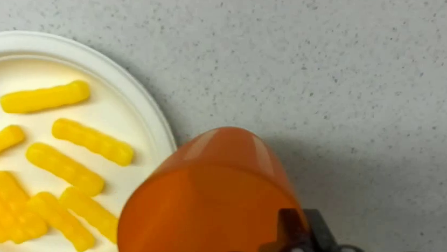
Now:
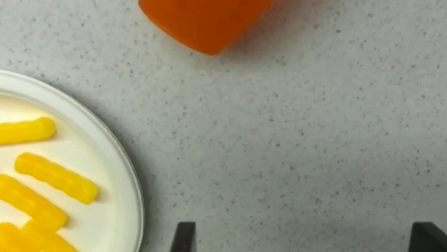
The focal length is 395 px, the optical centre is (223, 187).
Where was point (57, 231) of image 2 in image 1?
[95, 197]
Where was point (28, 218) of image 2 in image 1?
[67, 185]
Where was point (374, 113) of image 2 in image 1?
[407, 54]
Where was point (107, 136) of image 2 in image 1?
[142, 93]
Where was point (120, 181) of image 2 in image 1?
[157, 139]
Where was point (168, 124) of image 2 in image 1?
[201, 80]
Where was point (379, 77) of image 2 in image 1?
[412, 16]
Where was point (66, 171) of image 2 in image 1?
[102, 135]
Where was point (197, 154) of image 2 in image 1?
[231, 109]
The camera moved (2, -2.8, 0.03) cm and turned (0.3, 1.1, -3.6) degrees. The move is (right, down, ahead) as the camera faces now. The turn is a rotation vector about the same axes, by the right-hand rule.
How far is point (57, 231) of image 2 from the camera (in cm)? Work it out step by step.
Same point in image 1: (95, 197)
Lens distortion: small
With the camera's turn undone = (95, 197) rotated by (-0.3, -1.1, 3.6) degrees = (86, 191)
Disparity in y = 191 − 231 = -40 px
Pixels from centre = 191 − 187 = 4 px
Depth = (focal length × move down − pixels from centre × move ahead) ÷ disparity = (395 × (-2.8) − 4 × 0.03) ÷ (-40) = (-1106 − 0.12) ÷ (-40) = -1106.12 ÷ (-40) = 27.7 cm
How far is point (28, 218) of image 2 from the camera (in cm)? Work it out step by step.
Same point in image 1: (67, 185)
Lens distortion: small
With the camera's turn undone = (67, 185) rotated by (-0.3, -1.1, 3.6) degrees = (59, 177)
Disparity in y = 177 − 218 = -41 px
Pixels from centre = 177 − 187 = -10 px
Depth = (focal length × move down − pixels from centre × move ahead) ÷ disparity = (395 × (-2.8) − (-10) × 0.03) ÷ (-41) = (-1106 − (-0.3)) ÷ (-41) = -1105.7 ÷ (-41) = 27.0 cm
